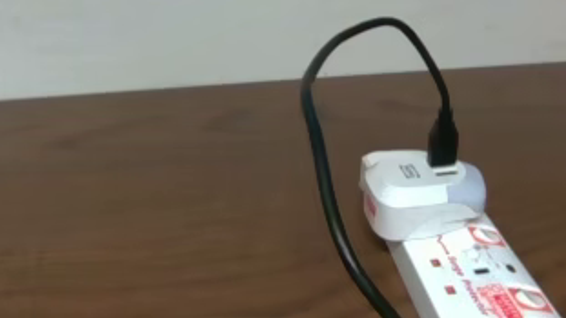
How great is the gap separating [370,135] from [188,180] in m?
0.167

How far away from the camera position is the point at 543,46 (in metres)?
0.650

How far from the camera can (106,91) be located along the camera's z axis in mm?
615

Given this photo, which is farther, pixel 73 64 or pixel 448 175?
pixel 73 64

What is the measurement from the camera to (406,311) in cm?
33.6

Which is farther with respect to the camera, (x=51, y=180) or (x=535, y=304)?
(x=51, y=180)

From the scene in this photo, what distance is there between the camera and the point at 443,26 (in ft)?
2.049

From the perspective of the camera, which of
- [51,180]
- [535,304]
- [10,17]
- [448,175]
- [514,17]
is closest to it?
[535,304]

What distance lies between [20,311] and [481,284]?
266 millimetres

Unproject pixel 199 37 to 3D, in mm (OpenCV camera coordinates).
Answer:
(-85, -123, 598)

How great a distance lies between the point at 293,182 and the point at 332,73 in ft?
0.696

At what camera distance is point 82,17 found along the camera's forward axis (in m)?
0.574

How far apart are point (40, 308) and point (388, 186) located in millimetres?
220

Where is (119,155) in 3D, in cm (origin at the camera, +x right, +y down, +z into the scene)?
(-14.2, -0.3, 51.1)

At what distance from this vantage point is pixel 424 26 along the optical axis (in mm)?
622

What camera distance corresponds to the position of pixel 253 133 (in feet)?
1.762

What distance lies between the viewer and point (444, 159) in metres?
0.361
